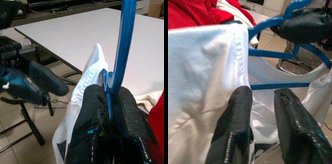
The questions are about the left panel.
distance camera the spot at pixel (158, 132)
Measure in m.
0.247
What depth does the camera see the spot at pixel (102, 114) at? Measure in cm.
6.4
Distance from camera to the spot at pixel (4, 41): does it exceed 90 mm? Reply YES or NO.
YES.
